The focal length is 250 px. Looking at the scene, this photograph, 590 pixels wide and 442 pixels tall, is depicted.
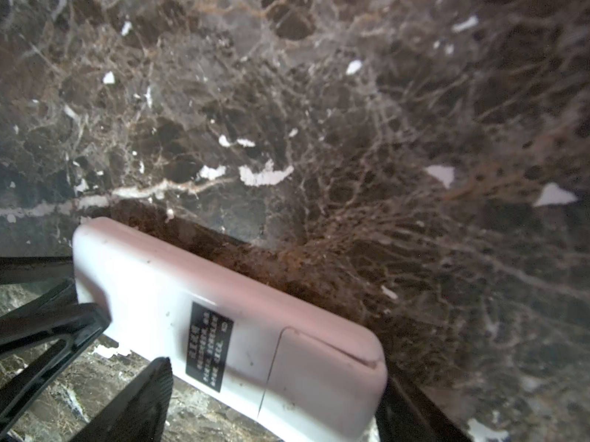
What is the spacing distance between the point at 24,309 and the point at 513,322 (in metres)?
0.205

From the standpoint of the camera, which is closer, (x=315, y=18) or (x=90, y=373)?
(x=315, y=18)

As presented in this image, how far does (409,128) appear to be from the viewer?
0.081m

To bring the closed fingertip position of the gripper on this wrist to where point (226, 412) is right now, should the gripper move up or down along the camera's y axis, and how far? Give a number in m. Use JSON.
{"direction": "down", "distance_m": 0.039}

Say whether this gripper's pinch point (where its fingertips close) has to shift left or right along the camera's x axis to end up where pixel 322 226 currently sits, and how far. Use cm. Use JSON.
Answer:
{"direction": "right", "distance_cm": 2.1}

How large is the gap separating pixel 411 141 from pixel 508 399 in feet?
0.288

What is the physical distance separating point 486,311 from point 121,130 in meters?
0.154

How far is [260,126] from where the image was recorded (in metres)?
0.091

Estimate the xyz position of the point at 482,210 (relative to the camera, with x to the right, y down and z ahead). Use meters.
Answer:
(0.056, -0.003, 0.082)

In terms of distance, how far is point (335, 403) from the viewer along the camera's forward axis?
0.080 meters

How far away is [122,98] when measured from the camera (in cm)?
10.1

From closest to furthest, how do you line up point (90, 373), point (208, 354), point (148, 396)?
point (148, 396), point (208, 354), point (90, 373)

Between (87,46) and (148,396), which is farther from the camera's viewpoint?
(87,46)

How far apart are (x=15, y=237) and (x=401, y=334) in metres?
0.217

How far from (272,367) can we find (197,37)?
114 millimetres

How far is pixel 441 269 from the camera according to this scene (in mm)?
87

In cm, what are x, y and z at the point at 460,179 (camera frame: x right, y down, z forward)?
(4.9, -1.1, 8.1)

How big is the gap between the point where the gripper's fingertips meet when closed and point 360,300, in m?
0.044

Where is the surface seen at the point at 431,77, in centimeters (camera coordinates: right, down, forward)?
(3.9, -3.9, 7.8)

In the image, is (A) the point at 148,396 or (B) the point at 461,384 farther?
(B) the point at 461,384

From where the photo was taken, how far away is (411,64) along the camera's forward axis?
0.257 ft

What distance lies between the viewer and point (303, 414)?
8.4cm

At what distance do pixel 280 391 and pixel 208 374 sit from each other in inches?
1.18

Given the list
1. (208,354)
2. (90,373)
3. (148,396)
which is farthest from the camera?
(90,373)

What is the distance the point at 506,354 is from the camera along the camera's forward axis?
0.088 meters

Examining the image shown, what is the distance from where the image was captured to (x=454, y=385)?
0.306 ft

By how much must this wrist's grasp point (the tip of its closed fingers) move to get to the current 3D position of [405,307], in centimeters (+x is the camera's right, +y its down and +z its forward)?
(5.0, -2.5, 0.0)
